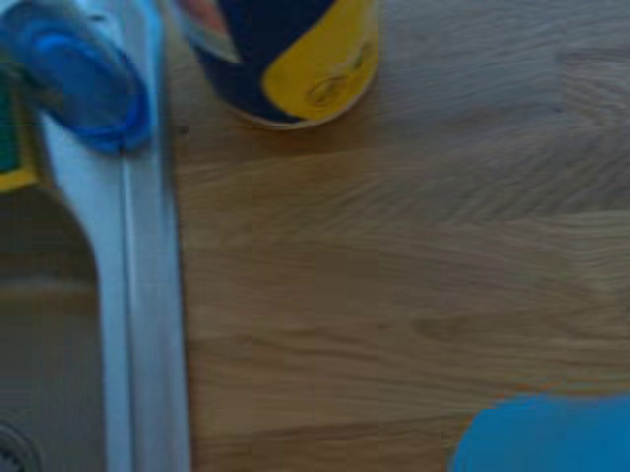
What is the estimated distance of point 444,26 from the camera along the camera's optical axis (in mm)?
359

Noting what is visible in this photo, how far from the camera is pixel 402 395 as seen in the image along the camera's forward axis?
318 millimetres

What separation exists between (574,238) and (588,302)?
3.6 centimetres

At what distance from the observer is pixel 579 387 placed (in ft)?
1.030

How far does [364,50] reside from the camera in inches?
12.57

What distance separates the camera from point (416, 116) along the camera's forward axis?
348mm

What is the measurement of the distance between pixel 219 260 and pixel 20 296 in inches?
4.86

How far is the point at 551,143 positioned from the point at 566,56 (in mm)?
56

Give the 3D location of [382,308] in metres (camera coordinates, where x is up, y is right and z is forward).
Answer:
(-0.038, 0.033, 0.327)

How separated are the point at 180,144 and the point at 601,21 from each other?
0.264 metres

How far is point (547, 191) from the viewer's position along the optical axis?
334mm

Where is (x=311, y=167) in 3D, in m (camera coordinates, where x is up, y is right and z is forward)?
(0.042, -0.007, 0.346)

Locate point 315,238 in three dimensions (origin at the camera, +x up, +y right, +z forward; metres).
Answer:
(0.001, -0.005, 0.338)

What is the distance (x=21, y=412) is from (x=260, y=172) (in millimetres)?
195

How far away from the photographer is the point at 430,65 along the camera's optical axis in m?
0.353

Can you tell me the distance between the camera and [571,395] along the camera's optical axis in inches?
12.34

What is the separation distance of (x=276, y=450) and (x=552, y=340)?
160mm

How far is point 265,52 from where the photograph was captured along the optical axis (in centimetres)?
28.1
